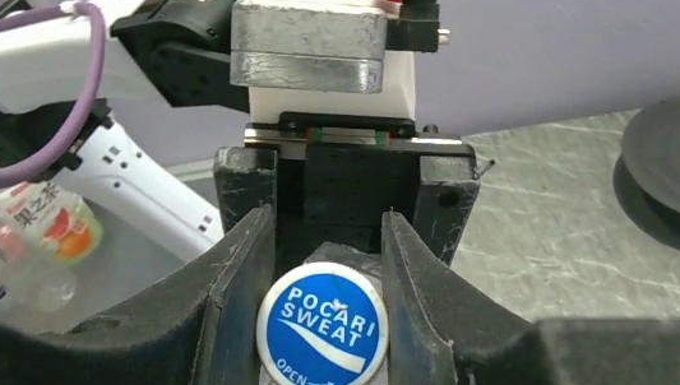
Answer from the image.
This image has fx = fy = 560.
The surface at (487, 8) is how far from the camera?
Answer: approximately 0.674 meters
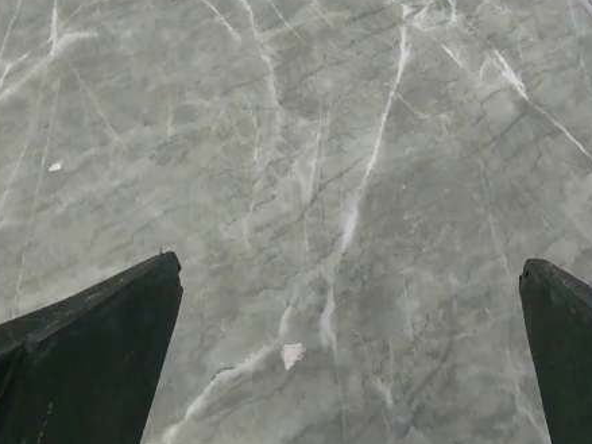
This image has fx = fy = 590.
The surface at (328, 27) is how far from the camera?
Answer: approximately 0.288 meters
